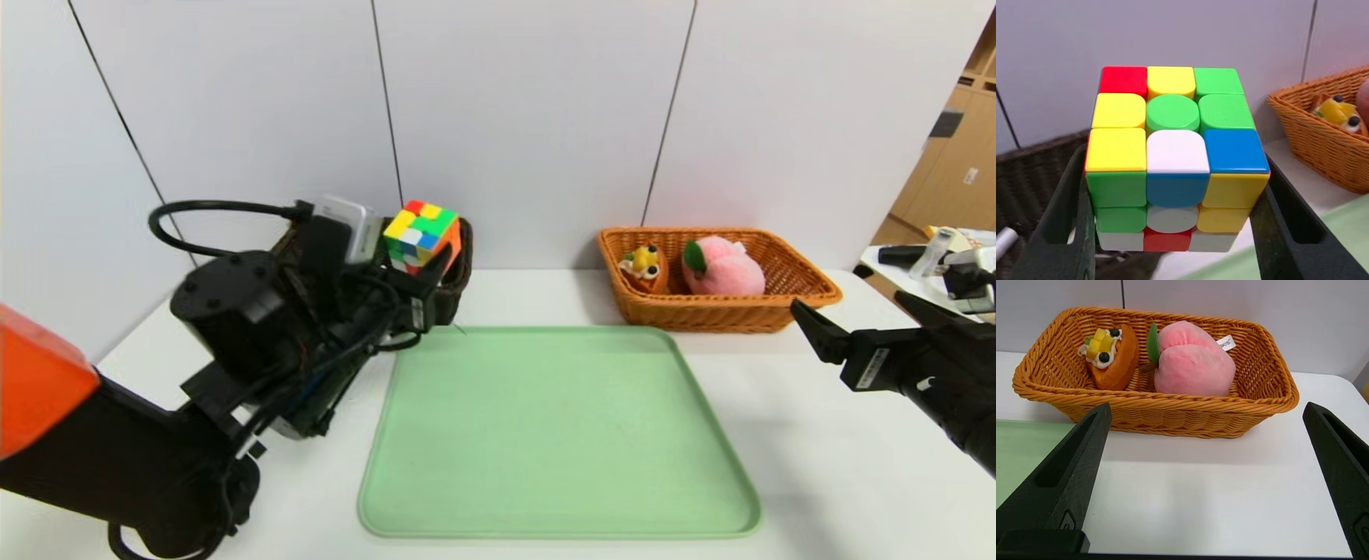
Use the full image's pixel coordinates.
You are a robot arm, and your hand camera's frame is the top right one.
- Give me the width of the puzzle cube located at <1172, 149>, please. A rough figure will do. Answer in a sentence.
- A grasp on the puzzle cube located at <1172, 149> requires a jaw opening of about 2 in.
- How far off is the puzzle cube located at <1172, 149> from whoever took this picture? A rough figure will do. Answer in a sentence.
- The puzzle cube located at <1172, 149> has a depth from the camera of 4 in.
